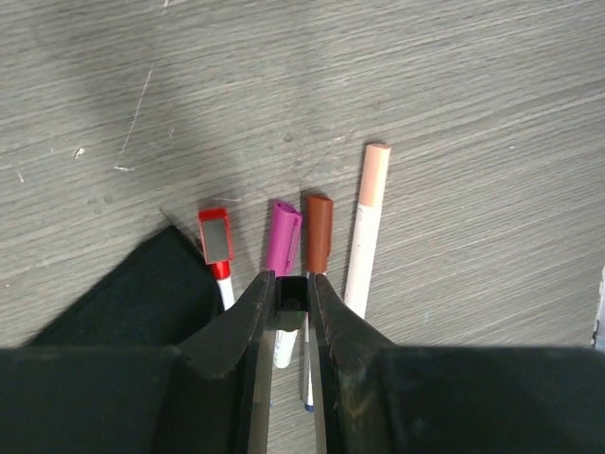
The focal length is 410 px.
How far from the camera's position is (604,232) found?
0.279 m

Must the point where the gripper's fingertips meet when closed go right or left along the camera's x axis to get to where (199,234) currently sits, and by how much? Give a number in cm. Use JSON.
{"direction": "left", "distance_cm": 4.5}

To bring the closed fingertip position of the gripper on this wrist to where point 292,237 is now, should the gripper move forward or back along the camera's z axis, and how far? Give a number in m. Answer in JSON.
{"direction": "forward", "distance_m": 0.054}

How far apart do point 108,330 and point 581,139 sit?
0.282 metres

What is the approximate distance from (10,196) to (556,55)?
270mm

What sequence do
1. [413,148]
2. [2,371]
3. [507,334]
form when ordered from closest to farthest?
[2,371] → [413,148] → [507,334]

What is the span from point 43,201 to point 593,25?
0.282m

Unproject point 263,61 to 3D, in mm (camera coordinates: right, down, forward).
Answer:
(-17, -71, 176)

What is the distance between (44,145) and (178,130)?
53 millimetres

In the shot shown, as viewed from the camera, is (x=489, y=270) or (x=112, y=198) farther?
(x=489, y=270)

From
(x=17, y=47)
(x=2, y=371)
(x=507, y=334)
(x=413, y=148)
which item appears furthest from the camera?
(x=507, y=334)

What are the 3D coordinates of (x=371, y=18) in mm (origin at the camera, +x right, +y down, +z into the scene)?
(30, -92, 181)

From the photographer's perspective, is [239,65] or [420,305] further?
[420,305]

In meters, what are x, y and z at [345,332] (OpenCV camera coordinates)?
(0.009, 0.023, 0.088)

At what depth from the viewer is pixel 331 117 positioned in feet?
0.635

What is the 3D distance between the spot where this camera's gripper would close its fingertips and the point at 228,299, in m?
0.062

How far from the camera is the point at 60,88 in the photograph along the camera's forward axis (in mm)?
158

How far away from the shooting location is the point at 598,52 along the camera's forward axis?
0.725ft

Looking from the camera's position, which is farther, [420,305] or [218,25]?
[420,305]

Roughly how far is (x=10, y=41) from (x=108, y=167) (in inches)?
2.18

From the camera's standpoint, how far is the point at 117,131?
0.558 feet

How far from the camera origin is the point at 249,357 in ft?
0.246

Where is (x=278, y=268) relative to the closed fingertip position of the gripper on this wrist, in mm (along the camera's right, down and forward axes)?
(-8, 1, 55)

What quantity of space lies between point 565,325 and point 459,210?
0.155m

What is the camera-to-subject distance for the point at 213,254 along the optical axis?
0.191 metres

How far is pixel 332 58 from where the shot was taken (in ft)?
0.601

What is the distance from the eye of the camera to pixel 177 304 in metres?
0.196
